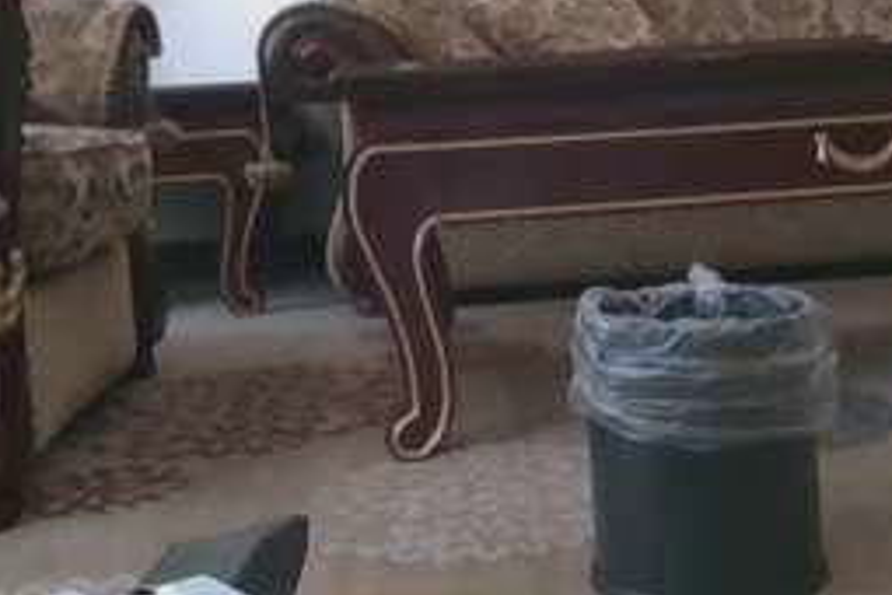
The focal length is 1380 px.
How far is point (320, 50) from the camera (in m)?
2.798
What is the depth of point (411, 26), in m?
2.999
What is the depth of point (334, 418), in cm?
202.8
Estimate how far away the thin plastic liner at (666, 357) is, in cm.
123.3
